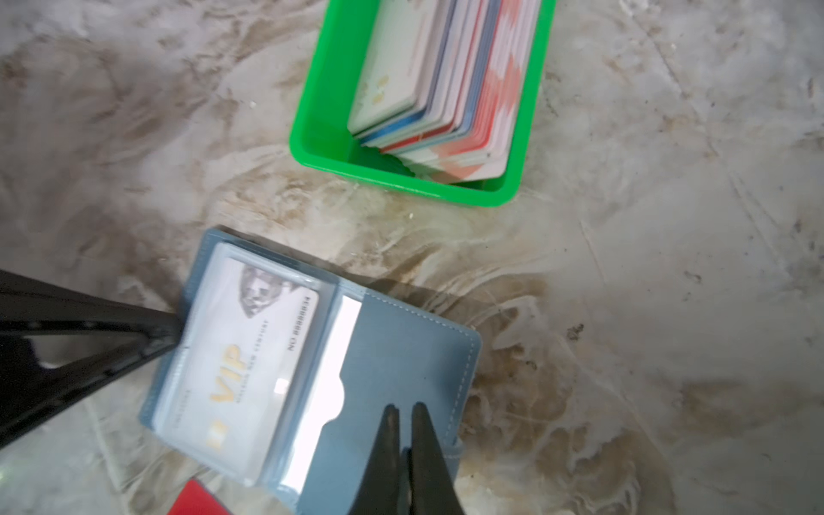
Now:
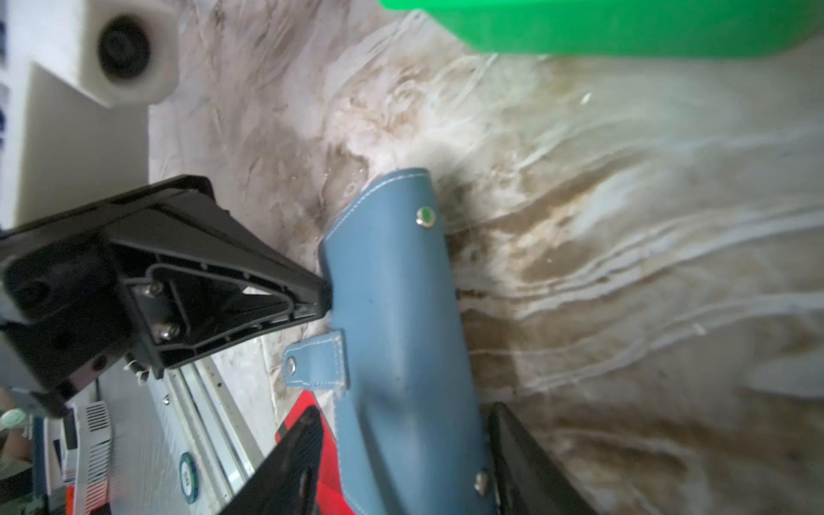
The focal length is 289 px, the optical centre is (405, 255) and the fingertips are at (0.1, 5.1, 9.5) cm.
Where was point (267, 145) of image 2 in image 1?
[114, 225]
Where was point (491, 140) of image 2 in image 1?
[362, 234]
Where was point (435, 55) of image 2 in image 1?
[316, 174]
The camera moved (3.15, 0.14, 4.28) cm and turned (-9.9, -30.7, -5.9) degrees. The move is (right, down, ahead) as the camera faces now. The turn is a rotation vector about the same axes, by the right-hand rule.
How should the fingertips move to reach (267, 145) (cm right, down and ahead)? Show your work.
Same point in image 1: (114, 225)
Lens distortion: small
Without the rotation = (114, 225) rotated by (9.9, 30.7, 5.9) degrees = (331, 172)
Shift in x = 331 − 267 = 64 px
Pixels from centre = 331 − 405 = -74 px
Depth = (focal length × move right − pixels from centre × move ahead) ÷ shift = (289 × 3.15 − (-74) × 4.28) ÷ 64 = (910.35 − (-316.72)) ÷ 64 = 1227.07 ÷ 64 = 19.2 cm
Right of the camera ≈ -9.2 cm
Down from the camera ≈ -6.8 cm
Offset = (right, down, depth) − fingertips = (-9.2, -6.8, 19.2) − (0.1, 5.1, 9.5) = (-9.3, -11.9, 9.7) cm
Between the fingers? no
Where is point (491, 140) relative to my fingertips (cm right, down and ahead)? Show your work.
Same point in image 1: (362, 234)
Lens distortion: small, but non-square pixels can throw off triangulation
Depth ≈ 9.9 cm
Right of the camera ≈ 2.9 cm
Down from the camera ≈ -3.7 cm
Offset = (right, down, depth) − fingertips = (2.9, -3.7, 9.9) − (0.1, 5.1, 9.5) = (2.8, -8.8, 0.4) cm
Between the fingers? no
